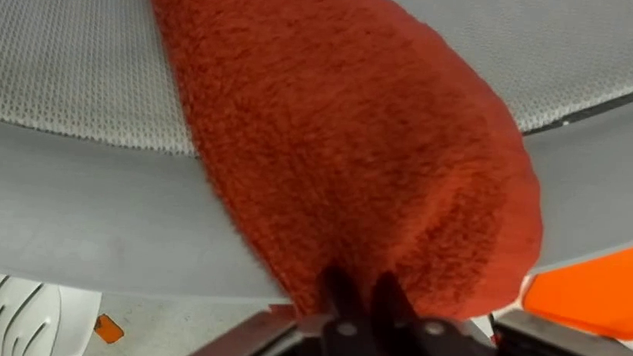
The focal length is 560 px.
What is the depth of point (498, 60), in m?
0.22
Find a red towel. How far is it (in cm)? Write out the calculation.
Position in the image: (355, 134)
Edge pixels: (208, 177), (488, 86)
Span in the image = √((488 - 208)² + (177 - 86)²) = 294 px
True span ≈ 9.1 cm
Distance = focal length × true span / span in the image = 560 × 9.1 / 294 = 17.3 cm
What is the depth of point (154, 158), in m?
0.18
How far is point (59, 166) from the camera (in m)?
0.17
